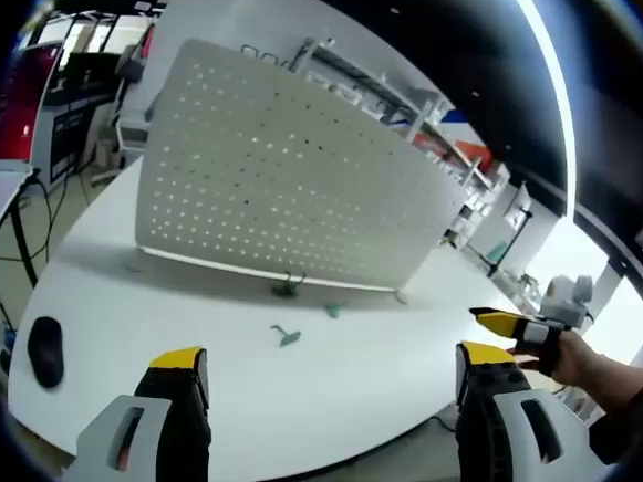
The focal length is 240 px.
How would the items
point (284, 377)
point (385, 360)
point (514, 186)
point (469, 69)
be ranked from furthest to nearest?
point (514, 186) > point (469, 69) > point (385, 360) > point (284, 377)

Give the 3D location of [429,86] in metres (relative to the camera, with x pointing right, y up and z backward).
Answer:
(1.563, 2.258, -2.626)

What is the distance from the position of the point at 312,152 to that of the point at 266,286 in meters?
0.27

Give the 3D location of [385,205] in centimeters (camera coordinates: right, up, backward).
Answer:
(13.4, 7.5, -47.6)

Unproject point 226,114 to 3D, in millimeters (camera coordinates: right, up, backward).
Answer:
(-137, 180, -281)

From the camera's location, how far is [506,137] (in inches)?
110.00

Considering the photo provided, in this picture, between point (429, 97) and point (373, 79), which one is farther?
point (429, 97)

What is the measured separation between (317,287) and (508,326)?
0.41 metres

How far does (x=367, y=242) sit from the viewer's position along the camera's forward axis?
527mm

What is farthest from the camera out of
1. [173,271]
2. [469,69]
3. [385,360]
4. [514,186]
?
[514,186]

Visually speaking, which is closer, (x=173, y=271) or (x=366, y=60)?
(x=173, y=271)

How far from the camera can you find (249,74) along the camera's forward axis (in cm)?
25.6

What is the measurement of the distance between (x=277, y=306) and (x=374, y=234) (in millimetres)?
261

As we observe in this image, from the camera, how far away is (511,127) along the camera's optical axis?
2.44 meters

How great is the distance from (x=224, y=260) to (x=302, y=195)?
0.647 ft

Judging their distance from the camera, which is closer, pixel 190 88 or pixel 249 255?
pixel 190 88

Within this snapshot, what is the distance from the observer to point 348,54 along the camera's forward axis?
2.16 metres

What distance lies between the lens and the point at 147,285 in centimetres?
30.9

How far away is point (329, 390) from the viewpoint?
12.56 inches

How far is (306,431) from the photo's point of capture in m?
0.24

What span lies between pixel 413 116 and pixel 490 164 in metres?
2.71

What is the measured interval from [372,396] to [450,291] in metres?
0.77

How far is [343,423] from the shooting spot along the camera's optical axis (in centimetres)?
27.2
